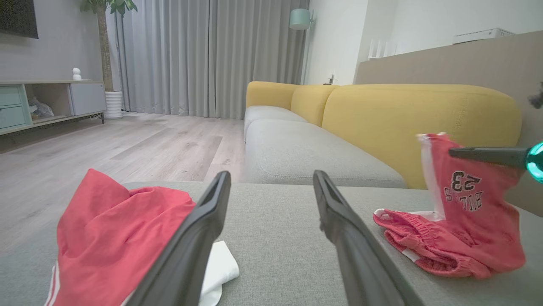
What distance separates the yellow backrest at pixel x=415, y=114 from the camera?

The distance between the lens and the yellow backrest at pixel x=415, y=114 is 0.78 metres.

Answer this for the image: pixel x=72, y=65 closer to the camera than pixel x=127, y=242? Reply YES or NO.

NO.

How far is pixel x=314, y=43 from where the picture was taken?

From the viewpoint of this photo, pixel x=314, y=43 is 3.03 metres away.

